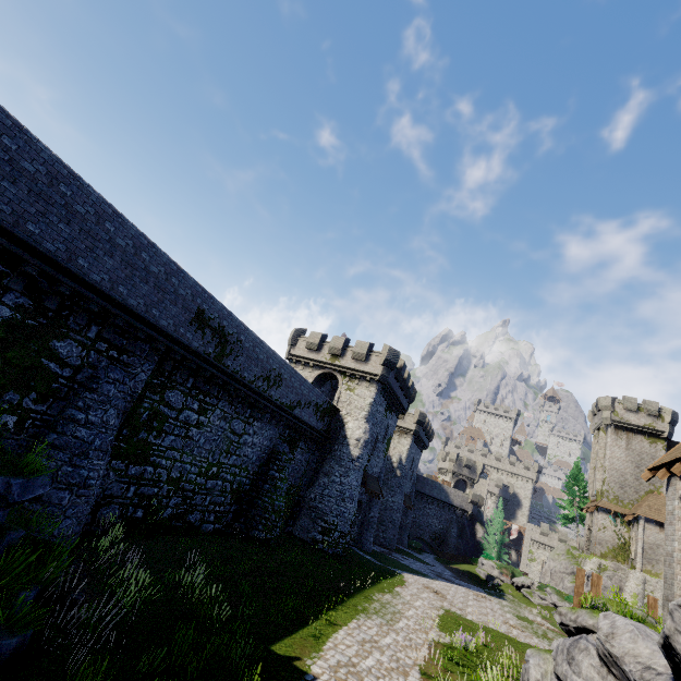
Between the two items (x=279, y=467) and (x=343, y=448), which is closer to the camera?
(x=279, y=467)

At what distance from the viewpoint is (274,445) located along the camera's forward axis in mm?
23374

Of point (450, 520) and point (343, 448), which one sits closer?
point (343, 448)

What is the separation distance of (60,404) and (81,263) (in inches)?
189

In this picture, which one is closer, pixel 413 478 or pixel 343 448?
pixel 343 448

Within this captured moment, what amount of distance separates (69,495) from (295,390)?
14028 millimetres

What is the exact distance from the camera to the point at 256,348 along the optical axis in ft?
63.2

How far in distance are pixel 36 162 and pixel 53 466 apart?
8.94 metres

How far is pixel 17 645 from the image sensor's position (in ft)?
19.9

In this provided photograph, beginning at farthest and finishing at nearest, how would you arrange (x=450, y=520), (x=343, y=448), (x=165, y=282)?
(x=450, y=520)
(x=343, y=448)
(x=165, y=282)

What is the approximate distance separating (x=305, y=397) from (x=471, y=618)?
1720 cm

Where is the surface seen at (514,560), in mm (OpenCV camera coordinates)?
(35658, 45228, 71491)

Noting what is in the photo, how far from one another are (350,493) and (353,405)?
710cm

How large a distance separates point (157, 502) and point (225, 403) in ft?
17.5

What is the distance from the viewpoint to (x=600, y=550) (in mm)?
41437

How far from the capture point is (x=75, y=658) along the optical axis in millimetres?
6355

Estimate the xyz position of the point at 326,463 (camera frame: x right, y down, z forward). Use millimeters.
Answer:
(-1183, 10249, 28779)

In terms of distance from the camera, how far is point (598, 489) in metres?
45.0

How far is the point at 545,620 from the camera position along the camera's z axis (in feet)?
100

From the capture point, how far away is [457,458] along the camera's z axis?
6534 cm

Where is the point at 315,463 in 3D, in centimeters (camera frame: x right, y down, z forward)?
(-213, 1047, 2938)

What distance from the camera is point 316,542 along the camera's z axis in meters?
25.7

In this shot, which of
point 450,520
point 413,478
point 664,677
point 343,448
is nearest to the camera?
point 664,677
